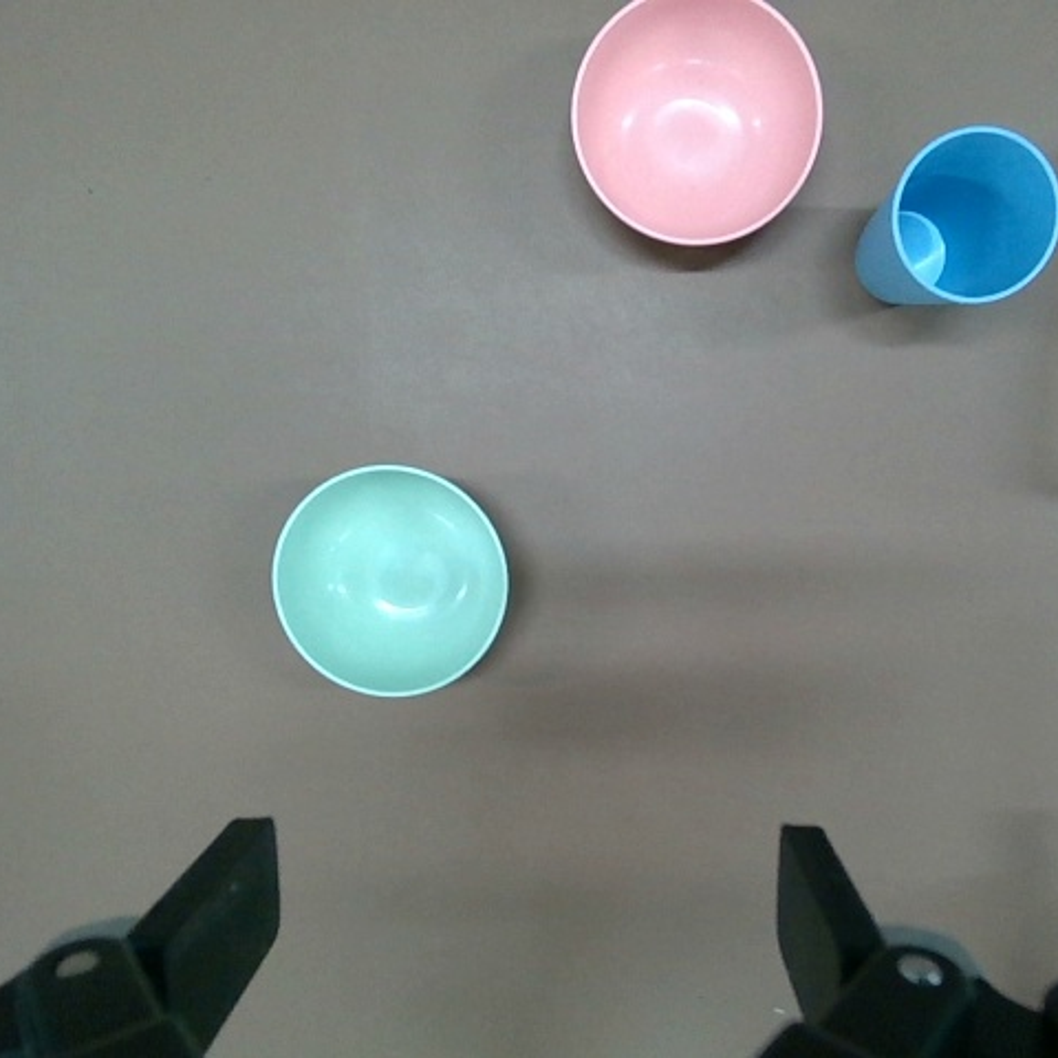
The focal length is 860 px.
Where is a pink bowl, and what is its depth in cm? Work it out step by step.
Pixel: (697, 100)
Edge pixels: (571, 122), (821, 122)
Size in the image = 821 − 571 = 250 px
Real size ≈ 13.4 cm
Depth = focal length × real size / size in the image = 860 × 13.4 / 250 = 46.1 cm
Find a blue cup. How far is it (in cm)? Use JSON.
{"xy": [966, 230], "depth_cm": 47.8}
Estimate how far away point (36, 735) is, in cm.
55.1
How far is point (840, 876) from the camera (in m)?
0.129
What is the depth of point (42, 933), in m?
0.568
